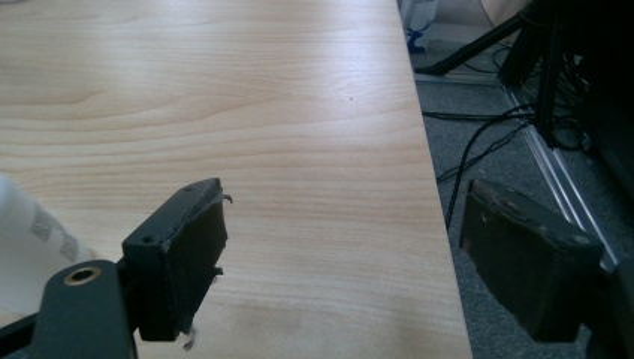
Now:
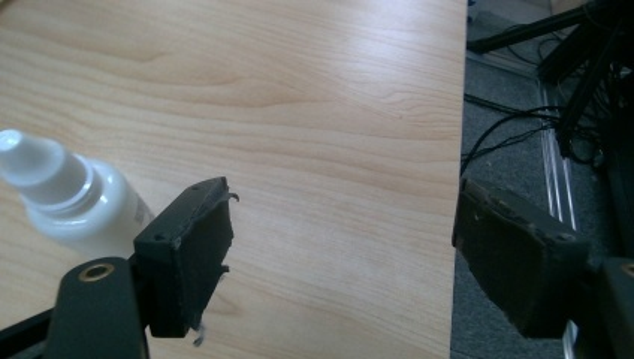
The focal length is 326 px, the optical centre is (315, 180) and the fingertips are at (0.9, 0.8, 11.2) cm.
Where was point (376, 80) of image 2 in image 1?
[319, 73]
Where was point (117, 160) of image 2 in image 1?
[42, 198]
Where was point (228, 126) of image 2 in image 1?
[166, 142]
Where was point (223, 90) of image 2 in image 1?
[160, 111]
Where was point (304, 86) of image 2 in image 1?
[245, 91]
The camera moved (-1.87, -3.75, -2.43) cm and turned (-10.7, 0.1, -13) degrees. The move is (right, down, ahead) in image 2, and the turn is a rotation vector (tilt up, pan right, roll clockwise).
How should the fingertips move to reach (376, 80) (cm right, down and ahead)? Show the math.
Match in image 1: (319, 73)
Lens distortion: small
Corrected for the turn = (319, 73) rotated by (10.7, -0.1, 13) degrees = (352, 5)
Shift in y = 5 - 80 = -75 px
Pixels from centre = 5 - 180 = -175 px
Depth = (focal length · move down - pixels from centre · move ahead) / shift = (326 · (-3.75) - (-175) · (-2.43)) / (-75) = (-1222.5 - 425.25) / (-75) = -1647.75 / (-75) = 22.0 cm
Right of the camera = (x - centre x) · depth / focal length = (376 - 315) · 22.0 / 326 = 4.1 cm
Down from the camera = (y - centre y) · depth / focal length = (80 - 180) · 22.0 / 326 = -6.7 cm
From the fingertips = (right, down, depth) - fingertips = (4.1, -6.7, 22.0) - (0.9, 0.8, 11.2) = (3.2, -7.5, 10.8) cm
Is that point where the fingertips would close? no
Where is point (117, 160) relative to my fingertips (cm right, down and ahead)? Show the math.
Match in image 1: (42, 198)
Lens distortion: small
Corrected for the turn = (42, 198) rotated by (10.7, -0.1, 13) degrees = (44, 73)
Shift in y = 73 - 160 = -87 px
Pixels from centre = 73 - 180 = -107 px
Depth = (focal length · move down - pixels from centre · move ahead) / shift = (326 · (-3.75) - (-107) · (-2.43)) / (-87) = (-1222.5 - 260.01) / (-87) = -1482.51 / (-87) = 17.0 cm
Right of the camera = (x - centre x) · depth / focal length = (117 - 315) · 17.0 / 326 = -10.3 cm
Down from the camera = (y - centre y) · depth / focal length = (160 - 180) · 17.0 / 326 = -1.0 cm
From the fingertips = (right, down, depth) - fingertips = (-10.3, -1.0, 17.0) - (0.9, 0.8, 11.2) = (-11.2, -1.8, 5.8) cm
Is that point where the fingertips would close? no
